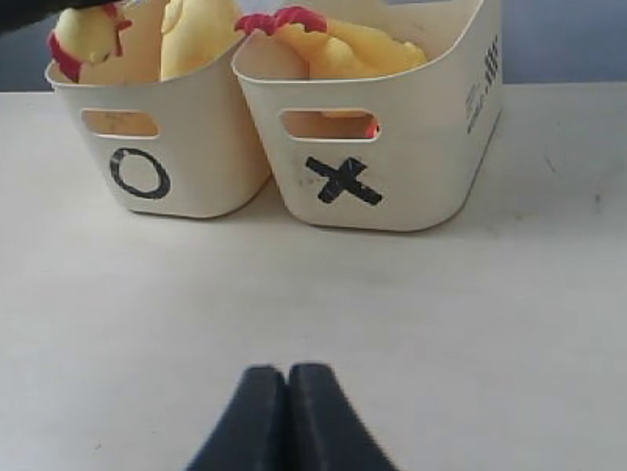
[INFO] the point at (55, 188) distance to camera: 800 mm.
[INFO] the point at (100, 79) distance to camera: 716 mm.
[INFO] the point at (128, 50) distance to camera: 753 mm.
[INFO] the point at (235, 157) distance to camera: 644 mm.
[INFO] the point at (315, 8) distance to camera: 697 mm.
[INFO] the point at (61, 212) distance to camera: 758 mm.
